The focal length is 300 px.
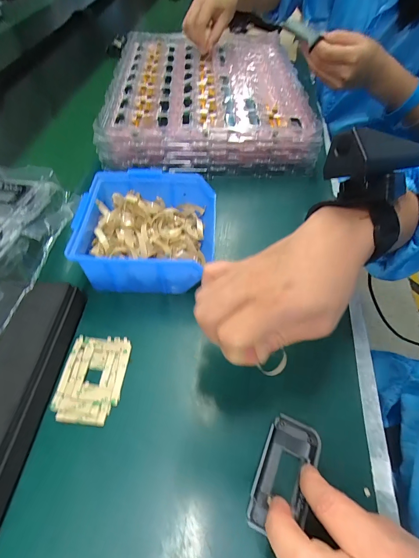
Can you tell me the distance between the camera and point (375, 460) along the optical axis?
229 mm

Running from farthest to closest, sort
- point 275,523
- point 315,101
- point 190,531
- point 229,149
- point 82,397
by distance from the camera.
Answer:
point 315,101 > point 229,149 > point 82,397 > point 190,531 > point 275,523

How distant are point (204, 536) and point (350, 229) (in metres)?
0.233

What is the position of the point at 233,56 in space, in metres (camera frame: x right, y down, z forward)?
(0.045, -0.407, 0.543)

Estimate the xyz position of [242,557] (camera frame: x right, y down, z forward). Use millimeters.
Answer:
(22, 182, 194)

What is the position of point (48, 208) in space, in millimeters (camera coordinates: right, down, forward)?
(-184, -80, 339)

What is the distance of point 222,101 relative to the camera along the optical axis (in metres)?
0.434

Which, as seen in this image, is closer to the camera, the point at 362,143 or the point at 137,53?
the point at 362,143

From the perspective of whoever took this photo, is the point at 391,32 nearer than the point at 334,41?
No

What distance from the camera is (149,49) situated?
1.702ft

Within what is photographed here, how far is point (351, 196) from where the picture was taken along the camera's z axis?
0.208 meters

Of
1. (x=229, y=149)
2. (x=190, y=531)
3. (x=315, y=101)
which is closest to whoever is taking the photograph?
(x=190, y=531)

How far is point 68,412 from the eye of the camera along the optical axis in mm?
242

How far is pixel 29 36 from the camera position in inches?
37.15

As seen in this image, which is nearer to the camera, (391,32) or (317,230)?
(317,230)

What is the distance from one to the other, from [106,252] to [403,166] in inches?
9.98

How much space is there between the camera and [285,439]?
23.5cm

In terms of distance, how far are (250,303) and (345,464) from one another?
15.7 centimetres

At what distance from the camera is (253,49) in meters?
0.550

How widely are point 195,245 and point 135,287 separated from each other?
2.96 inches

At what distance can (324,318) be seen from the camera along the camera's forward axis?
189 millimetres

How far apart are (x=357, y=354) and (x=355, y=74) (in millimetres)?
400
